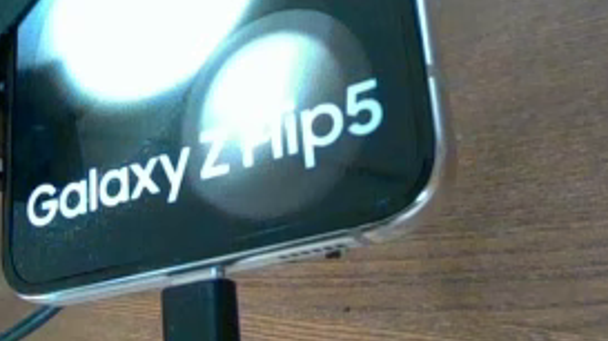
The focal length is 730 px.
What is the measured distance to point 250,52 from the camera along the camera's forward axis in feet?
0.334

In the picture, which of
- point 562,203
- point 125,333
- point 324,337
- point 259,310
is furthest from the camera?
point 125,333

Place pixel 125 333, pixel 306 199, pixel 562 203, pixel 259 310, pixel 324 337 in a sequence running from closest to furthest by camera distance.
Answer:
1. pixel 306 199
2. pixel 562 203
3. pixel 324 337
4. pixel 259 310
5. pixel 125 333

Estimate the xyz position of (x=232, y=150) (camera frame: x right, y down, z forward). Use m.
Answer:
(-0.010, -0.003, 0.099)

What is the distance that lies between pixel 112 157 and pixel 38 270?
21mm

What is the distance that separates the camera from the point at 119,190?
0.105 m

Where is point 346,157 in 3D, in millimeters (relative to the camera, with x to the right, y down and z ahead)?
(5, -1, 92)

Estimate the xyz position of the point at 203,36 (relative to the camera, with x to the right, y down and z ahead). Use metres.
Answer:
(-0.015, -0.019, 0.106)

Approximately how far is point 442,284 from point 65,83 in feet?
0.612

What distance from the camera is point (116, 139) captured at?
108 mm

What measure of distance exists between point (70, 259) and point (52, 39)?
38mm

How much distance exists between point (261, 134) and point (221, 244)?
0.015m

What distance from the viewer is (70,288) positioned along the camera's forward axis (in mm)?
104

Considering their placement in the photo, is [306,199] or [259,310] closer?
[306,199]

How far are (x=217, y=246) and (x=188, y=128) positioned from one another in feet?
0.060

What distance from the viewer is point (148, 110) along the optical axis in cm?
10.7

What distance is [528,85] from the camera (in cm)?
29.0

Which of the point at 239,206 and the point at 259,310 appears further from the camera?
the point at 259,310

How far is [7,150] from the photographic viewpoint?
117 millimetres

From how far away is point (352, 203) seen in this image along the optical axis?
8.9 centimetres

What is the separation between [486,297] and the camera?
253 mm
